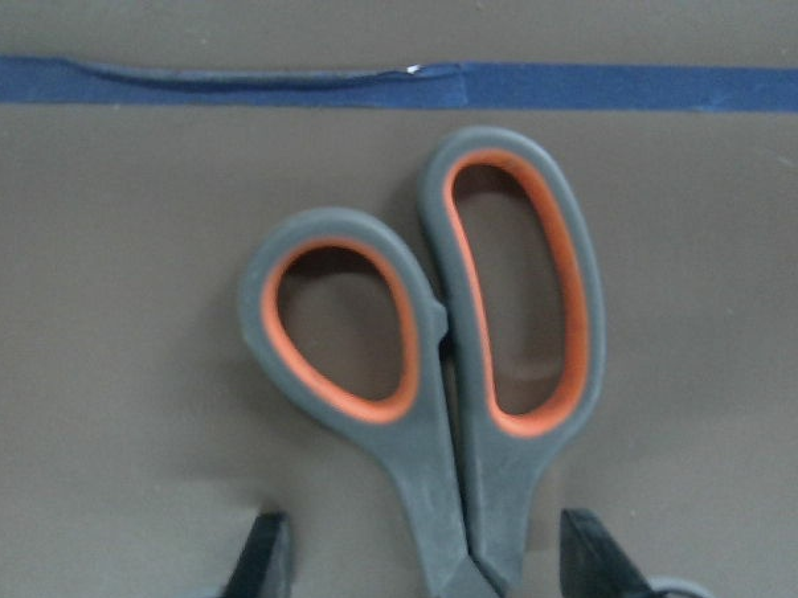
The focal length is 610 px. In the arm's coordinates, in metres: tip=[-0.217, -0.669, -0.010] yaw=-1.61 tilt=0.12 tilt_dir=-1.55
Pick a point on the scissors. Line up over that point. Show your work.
Scissors: at (470, 529)
Spot straight below the gripper: (423, 540)
Gap right in the image ≈ 0.008 m
Gap up in the image ≈ 0.010 m
Image right, in the arm's axes = (cos(yaw), sin(yaw)) = (cos(-1.61), sin(-1.61)) = (-0.039, -0.999)
Image up, in the arm's axes = (-sin(yaw), cos(yaw)) = (0.999, -0.039)
Move = gap right × image right + gap up × image up = 0.008 × (-0.039, -0.999) + 0.010 × (0.999, -0.039) = (0.010, -0.008) m
Goal = tip + move = (-0.217, -0.669) + (0.010, -0.008) = (-0.207, -0.677) m
Length of the move = √(0.010² + (-0.008)²) = 0.013 m
Already lined up (within 0.02 m)? 0.013 < 0.02, so yes
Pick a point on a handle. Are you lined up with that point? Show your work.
Handle: at (502, 469)
Spot straight below the gripper: (423, 540)
Gap right in the image ≈ 0.015 m
Gap up in the image ≈ 0.025 m
Image right, in the arm's axes = (cos(yaw), sin(yaw)) = (cos(-1.61), sin(-1.61)) = (-0.039, -0.999)
Image up, in the arm's axes = (-sin(yaw), cos(yaw)) = (0.999, -0.039)
Move = gap right × image right + gap up × image up = 0.015 × (-0.039, -0.999) + 0.025 × (0.999, -0.039) = (0.024, -0.016) m
Goal = tip + move = (-0.217, -0.669) + (0.024, -0.016) = (-0.193, -0.685) m
Length of the move = √(0.024² + (-0.016)²) = 0.029 m
Lined up (within 0.02 m)? 0.029 ≥ 0.02, so no
